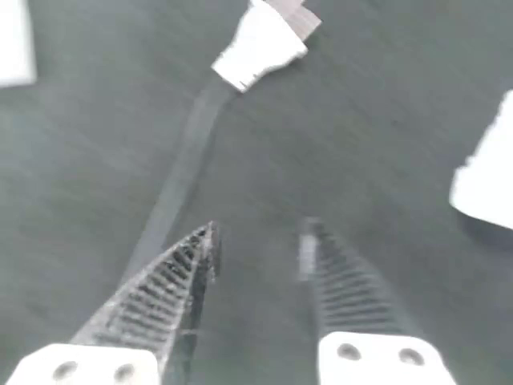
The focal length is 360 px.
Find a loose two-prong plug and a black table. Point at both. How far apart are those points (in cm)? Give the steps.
Loose two-prong plug: pixel (260, 40), depth ≈ 17.8 cm
Black table: pixel (385, 120), depth ≈ 18.4 cm
Gap in the image plane ≈ 7.4 cm
Depth gap = 18.4 − 17.8 = 0.6 cm
Total distance = √(gap in the image plane² + depth gap²) = √(7.4² + 0.6²) = 7.4 cm
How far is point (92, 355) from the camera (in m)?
0.074
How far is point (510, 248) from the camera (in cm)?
18.0
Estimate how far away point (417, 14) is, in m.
0.185
